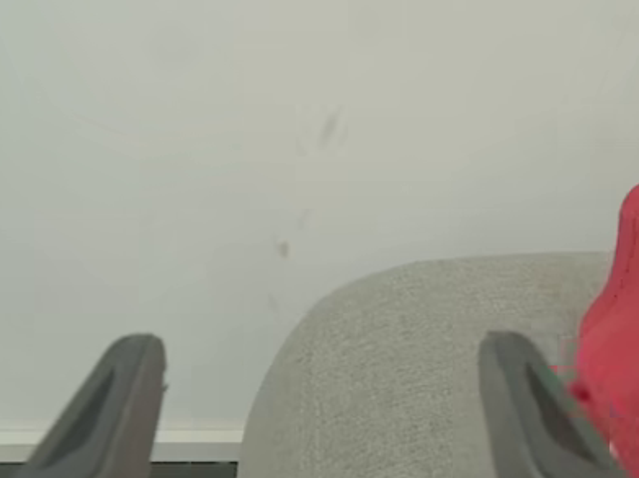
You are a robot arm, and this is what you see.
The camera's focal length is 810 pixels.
> What's the camera depth reading for the point at [259, 477]?
The point at [259, 477] sits about 35.4 cm away.
> How far is the point at [577, 46] to the point at [445, 137]?
Straight line: 9.5 cm.
> The point at [64, 129] nearer to the lens than the point at [384, 385]? Yes or no?
no
> What distance is the point at [445, 137] from the camera at?
It's roughly 52.0 cm from the lens.
> Is the gap between the camera and the point at [304, 23] smaller than 30 cm? Yes or no?
no
> From where this photo was taken, how far away is the point at [577, 46]?
Close to 49.0 cm.
